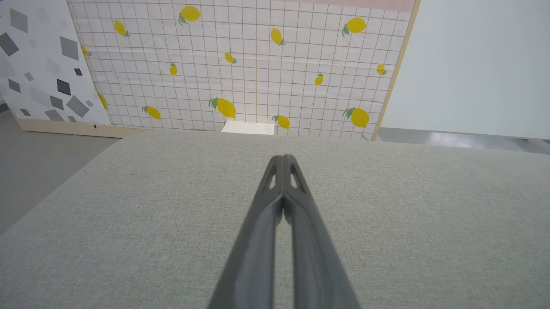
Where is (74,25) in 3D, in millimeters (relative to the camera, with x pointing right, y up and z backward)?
(-773, 472, -780)

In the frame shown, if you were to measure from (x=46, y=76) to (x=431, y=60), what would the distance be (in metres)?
1.759

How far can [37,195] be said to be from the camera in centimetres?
75.4

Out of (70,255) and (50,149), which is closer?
(70,255)

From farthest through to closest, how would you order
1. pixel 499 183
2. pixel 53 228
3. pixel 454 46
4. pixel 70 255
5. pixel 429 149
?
1. pixel 454 46
2. pixel 429 149
3. pixel 499 183
4. pixel 53 228
5. pixel 70 255

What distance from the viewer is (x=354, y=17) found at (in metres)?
0.739

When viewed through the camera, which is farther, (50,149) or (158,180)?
(50,149)

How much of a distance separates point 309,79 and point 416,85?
0.579 m

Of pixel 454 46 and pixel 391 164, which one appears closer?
pixel 391 164

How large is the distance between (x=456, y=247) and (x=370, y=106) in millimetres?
766

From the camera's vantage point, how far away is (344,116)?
0.941 metres

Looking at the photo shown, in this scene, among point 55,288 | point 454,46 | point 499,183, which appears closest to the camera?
point 55,288

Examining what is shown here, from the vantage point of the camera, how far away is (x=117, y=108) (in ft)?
3.216

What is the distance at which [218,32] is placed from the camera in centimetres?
78.4

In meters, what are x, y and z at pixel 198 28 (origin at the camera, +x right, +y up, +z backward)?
(-0.277, 0.442, -0.779)

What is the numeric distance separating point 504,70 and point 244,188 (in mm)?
1390

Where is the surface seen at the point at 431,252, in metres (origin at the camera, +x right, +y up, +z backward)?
(0.177, -0.119, -0.228)

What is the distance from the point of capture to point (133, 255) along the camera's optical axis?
0.218 m

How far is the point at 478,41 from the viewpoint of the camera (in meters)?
0.895

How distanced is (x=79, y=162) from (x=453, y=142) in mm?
1932

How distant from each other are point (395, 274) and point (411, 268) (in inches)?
0.83

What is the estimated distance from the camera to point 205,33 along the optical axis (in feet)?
2.584

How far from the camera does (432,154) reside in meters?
0.408
